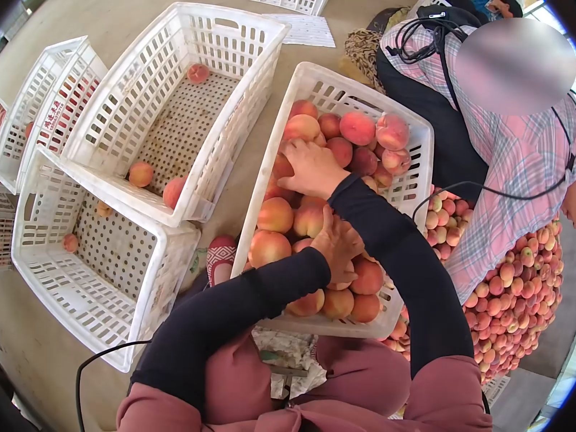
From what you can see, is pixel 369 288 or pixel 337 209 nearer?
pixel 337 209

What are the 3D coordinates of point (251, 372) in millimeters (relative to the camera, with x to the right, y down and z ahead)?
(-44, 193, 220)

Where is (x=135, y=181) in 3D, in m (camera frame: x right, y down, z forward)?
(-0.427, -0.096, 0.507)

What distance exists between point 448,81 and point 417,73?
83 millimetres

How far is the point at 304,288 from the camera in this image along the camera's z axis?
302mm

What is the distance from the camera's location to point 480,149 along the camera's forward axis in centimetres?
31.9

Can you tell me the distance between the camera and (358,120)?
1.420 ft

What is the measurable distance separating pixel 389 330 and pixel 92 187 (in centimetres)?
65.8

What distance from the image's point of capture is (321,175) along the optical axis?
0.312m

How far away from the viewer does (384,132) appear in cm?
41.0

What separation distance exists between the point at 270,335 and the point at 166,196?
0.511 metres

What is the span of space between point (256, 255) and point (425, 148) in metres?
0.438

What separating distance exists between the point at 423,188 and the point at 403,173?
85 millimetres

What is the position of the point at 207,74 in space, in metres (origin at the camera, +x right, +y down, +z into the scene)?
(-0.266, -0.474, 0.589)

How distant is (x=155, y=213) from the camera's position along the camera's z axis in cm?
31.3

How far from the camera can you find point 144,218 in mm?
308

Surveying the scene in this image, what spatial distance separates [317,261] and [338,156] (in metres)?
0.275

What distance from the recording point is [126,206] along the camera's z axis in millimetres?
300

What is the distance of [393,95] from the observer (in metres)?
0.455

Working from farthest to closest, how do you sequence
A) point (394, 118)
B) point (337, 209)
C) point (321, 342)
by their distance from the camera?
point (321, 342) → point (394, 118) → point (337, 209)

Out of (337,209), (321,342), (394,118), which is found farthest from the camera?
(321,342)
